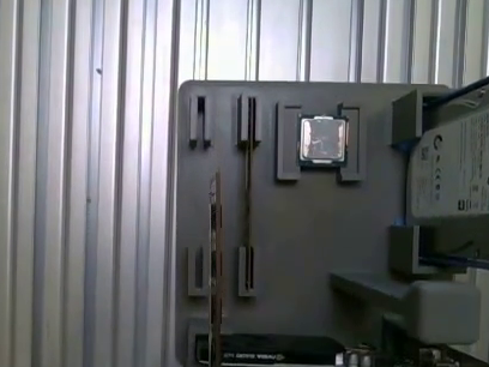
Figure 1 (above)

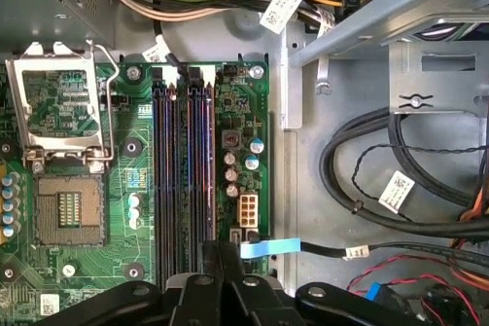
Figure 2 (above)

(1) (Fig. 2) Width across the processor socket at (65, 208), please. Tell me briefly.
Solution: Just about 4.1 cm.
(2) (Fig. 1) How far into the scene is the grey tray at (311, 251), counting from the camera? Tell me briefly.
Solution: Its depth is about 35.4 cm.
